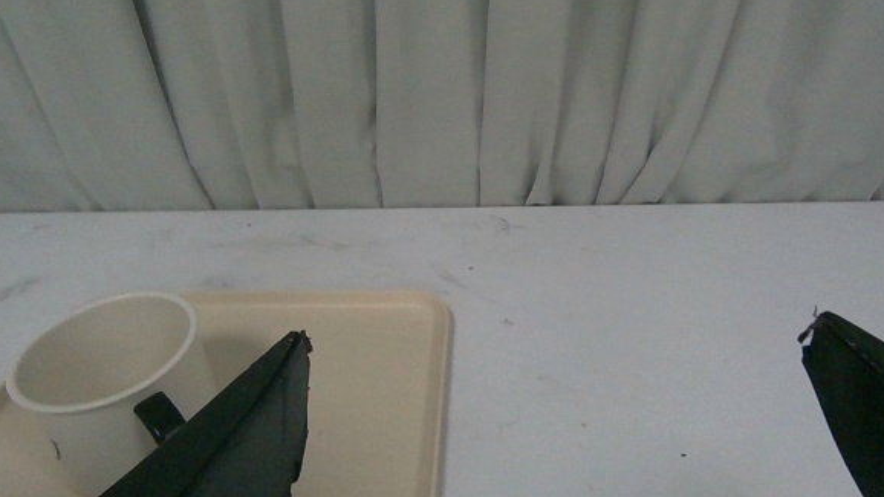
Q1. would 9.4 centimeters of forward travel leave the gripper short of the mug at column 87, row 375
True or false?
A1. True

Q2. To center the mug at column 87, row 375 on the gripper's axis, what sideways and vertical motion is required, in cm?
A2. You'd move 26.0 centimeters to the left and 21.9 centimeters down.

